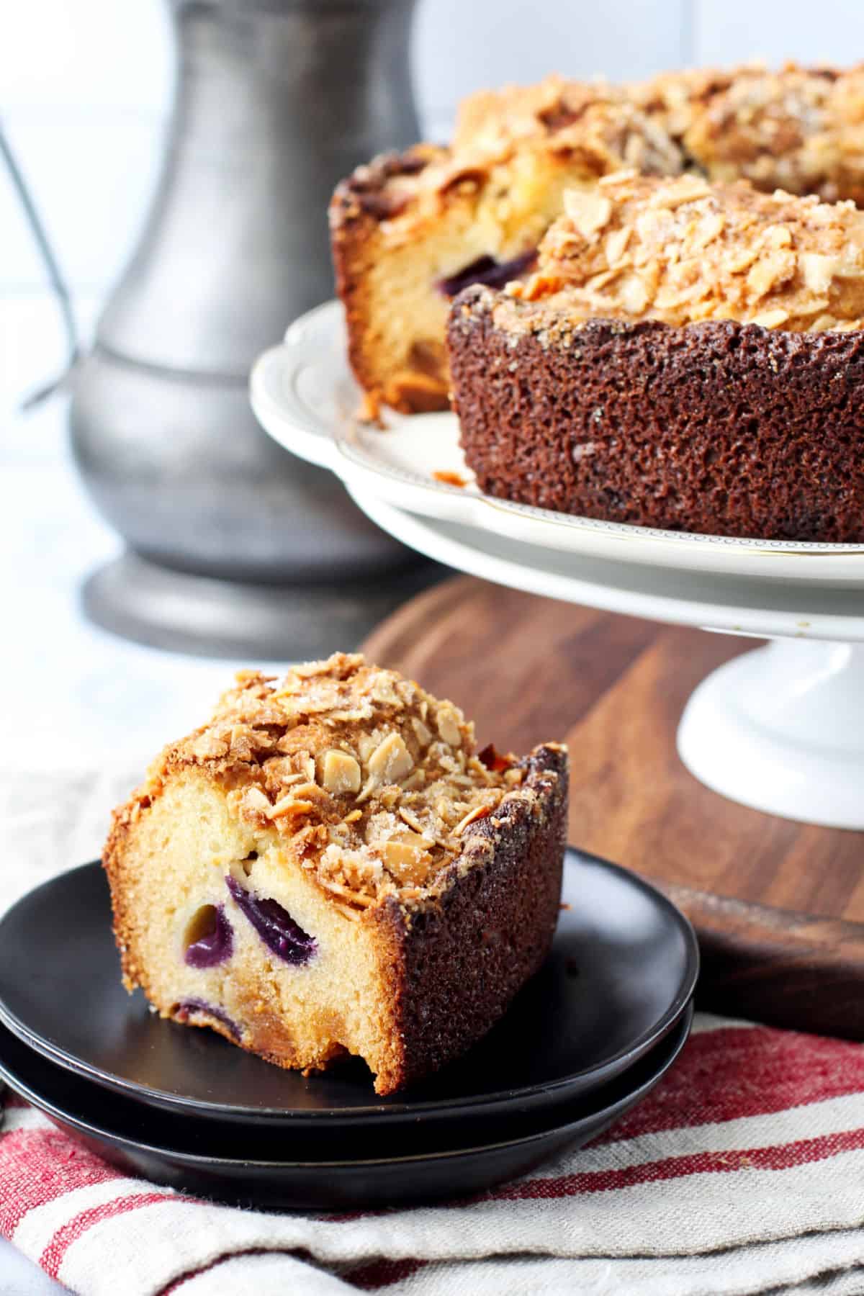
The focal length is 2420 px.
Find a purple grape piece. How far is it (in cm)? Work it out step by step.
Pixel: (487, 272)
Endpoints: (438, 288), (535, 257)
Size in the image = sqrt((535 - 438)^2 + (288 - 257)^2) = 102 px
Real size ≈ 2.7 cm
Depth = focal length * real size / size in the image = 2420 * 2.7 / 102 = 64.1 cm
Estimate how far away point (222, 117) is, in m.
0.723
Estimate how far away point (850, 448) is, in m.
0.515
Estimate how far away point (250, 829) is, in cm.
45.9
